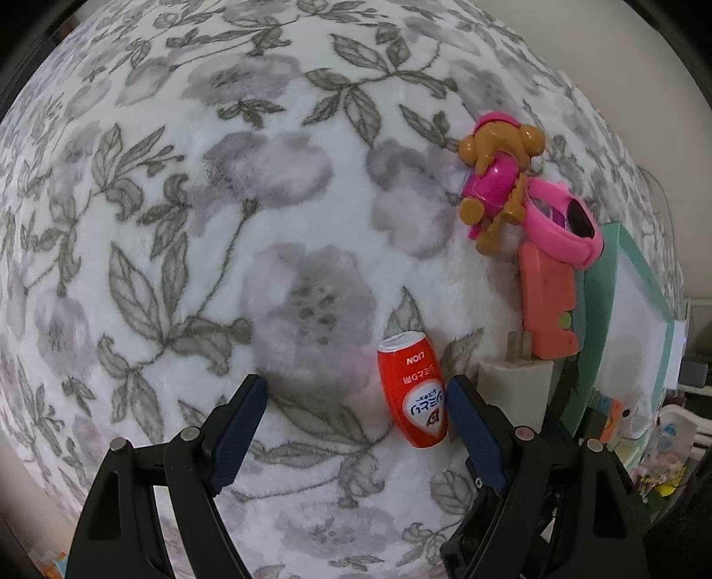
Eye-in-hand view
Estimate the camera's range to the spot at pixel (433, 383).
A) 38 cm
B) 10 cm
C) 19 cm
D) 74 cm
B
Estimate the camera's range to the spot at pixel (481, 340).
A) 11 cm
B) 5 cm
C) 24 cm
A
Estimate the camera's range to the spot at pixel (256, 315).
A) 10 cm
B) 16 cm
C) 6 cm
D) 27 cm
A
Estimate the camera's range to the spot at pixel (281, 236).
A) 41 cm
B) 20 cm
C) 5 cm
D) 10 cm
D
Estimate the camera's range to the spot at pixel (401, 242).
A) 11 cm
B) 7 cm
A
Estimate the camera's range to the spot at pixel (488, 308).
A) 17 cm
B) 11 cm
B
